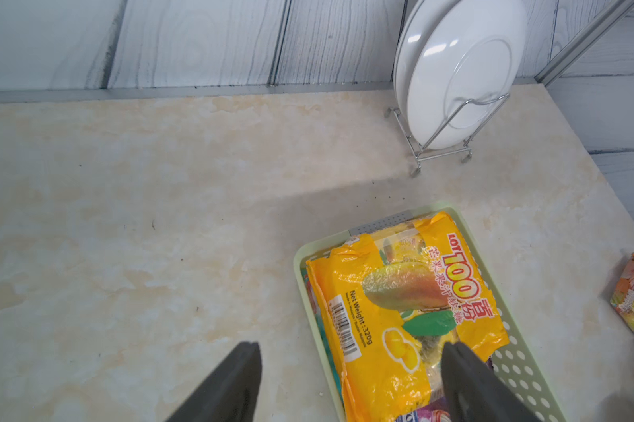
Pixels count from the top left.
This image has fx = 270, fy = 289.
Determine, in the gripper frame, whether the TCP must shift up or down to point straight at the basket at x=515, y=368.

down

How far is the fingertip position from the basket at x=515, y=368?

28.7 cm

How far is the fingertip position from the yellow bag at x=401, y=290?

15.2 cm

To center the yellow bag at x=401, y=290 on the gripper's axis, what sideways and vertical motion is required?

5.2 cm right / 8.7 cm down

